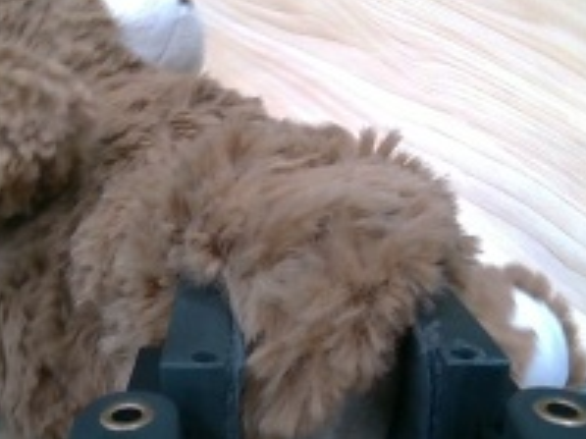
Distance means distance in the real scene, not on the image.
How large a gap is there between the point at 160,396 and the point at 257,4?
16.40 inches

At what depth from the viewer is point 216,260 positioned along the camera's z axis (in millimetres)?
97

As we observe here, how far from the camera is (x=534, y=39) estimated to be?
39.6 cm

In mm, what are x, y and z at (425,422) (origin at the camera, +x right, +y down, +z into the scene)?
(16, 25, 79)

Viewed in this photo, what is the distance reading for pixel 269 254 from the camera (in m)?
0.093

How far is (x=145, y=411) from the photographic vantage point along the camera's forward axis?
0.068 metres

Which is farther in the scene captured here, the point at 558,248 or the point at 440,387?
the point at 558,248

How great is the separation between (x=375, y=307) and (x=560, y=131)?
28.9cm

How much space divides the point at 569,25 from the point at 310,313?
1.238ft

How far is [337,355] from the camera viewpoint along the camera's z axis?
86mm

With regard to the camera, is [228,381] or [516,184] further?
[516,184]

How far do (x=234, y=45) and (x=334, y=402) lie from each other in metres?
0.365

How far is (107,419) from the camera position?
67 millimetres

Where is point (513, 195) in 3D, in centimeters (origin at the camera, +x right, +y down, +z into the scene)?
(10.5, -1.1, 31.4)

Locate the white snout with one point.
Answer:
(139, 22)

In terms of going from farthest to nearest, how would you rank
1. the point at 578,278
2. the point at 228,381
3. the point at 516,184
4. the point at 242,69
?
the point at 242,69 → the point at 516,184 → the point at 578,278 → the point at 228,381

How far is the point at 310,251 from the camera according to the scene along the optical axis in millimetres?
93

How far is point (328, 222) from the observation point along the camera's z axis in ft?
0.312

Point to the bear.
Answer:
[216,219]
